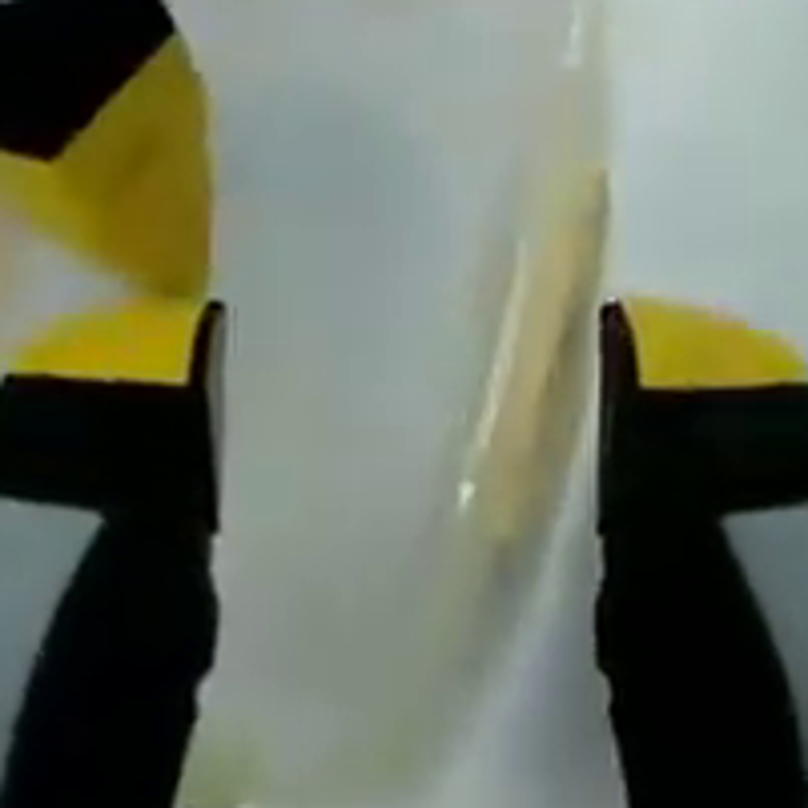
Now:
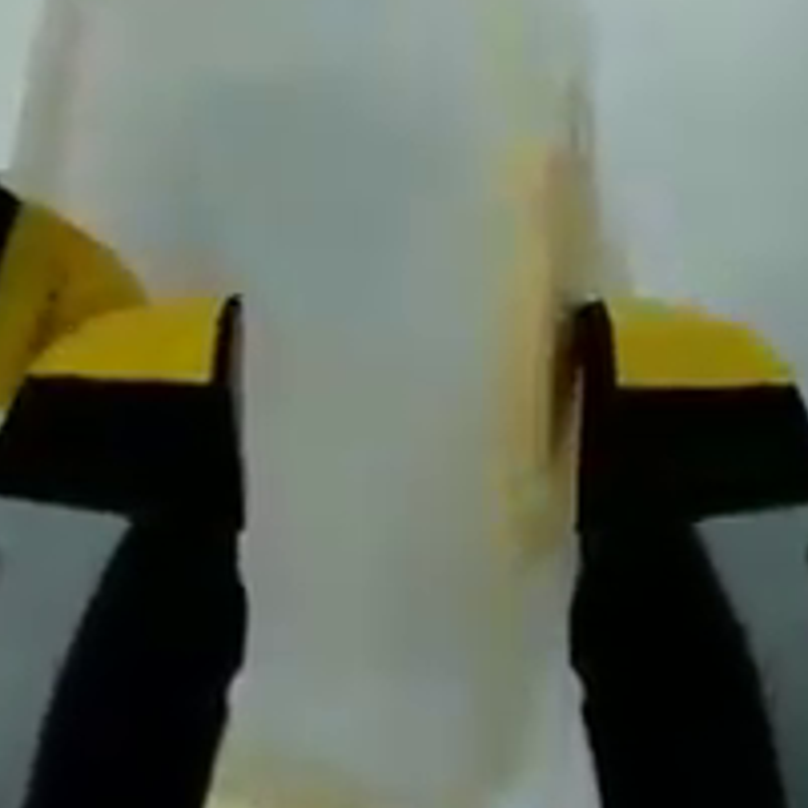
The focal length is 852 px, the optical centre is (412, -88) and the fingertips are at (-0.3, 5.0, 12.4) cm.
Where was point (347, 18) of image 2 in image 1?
[419, 41]
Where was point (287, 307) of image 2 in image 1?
[273, 317]
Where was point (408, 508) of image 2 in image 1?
[365, 525]
